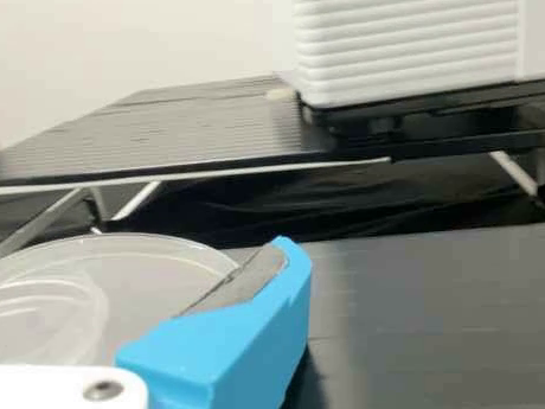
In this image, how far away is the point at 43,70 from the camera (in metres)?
1.16

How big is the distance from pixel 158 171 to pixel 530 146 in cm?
27.5

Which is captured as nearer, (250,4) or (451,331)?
(451,331)

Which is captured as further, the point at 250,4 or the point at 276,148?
the point at 250,4

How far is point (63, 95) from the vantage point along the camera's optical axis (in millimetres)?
1175

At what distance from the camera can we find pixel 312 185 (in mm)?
848

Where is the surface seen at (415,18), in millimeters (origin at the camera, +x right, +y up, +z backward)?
(83, 108, -310)

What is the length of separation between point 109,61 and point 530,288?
109.1 centimetres

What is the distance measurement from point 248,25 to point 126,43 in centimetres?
26.1

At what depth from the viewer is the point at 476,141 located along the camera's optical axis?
0.38 m

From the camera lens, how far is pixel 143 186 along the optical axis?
3.089 ft

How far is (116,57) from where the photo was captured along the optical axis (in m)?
1.13

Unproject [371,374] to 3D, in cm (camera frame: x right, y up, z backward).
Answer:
(2.9, -4.9, -15.6)

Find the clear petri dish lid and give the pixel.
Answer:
(159, 274)

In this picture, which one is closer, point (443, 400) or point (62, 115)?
point (443, 400)

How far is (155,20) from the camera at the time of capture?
42.80 inches

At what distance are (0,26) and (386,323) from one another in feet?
3.97

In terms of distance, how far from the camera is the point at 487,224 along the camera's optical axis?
0.64 meters
